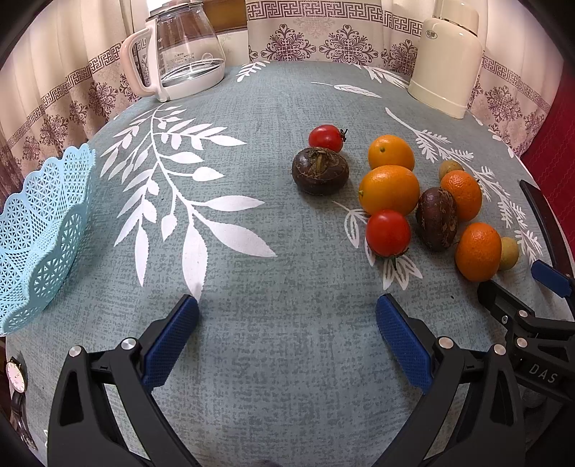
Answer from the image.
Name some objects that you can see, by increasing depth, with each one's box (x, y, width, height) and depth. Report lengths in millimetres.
brown chestnut: [415, 187, 43, 64], 110 mm
red cherry tomato: [365, 210, 46, 47], 112 mm
brown chestnut: [292, 147, 57, 48], 142 mm
small tan round fruit: [439, 160, 25, 22], 147 mm
red cherry tomato: [308, 125, 39, 28], 167 mm

